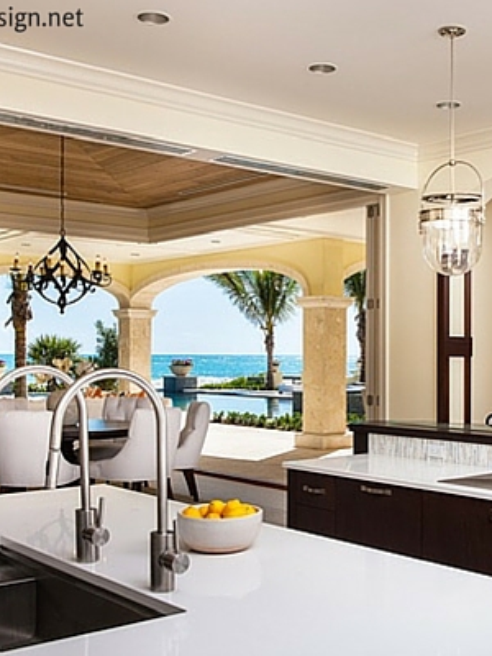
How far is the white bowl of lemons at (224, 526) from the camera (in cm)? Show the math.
Endpoints: (176, 526), (261, 526)
Actual span ≈ 21.0 cm
Apparent span = 261 - 176 = 85 px
Focal length ≈ 900 px
Depth = focal length * actual span / apparent span = 900 * 21.0 / 85 = 222.4 cm
